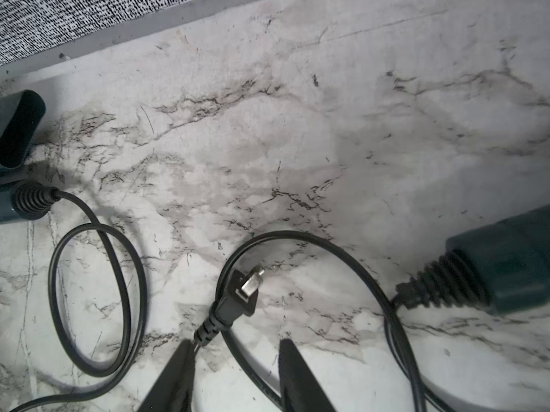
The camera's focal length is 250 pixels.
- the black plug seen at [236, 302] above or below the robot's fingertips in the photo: above
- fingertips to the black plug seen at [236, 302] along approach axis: 0.038 meters
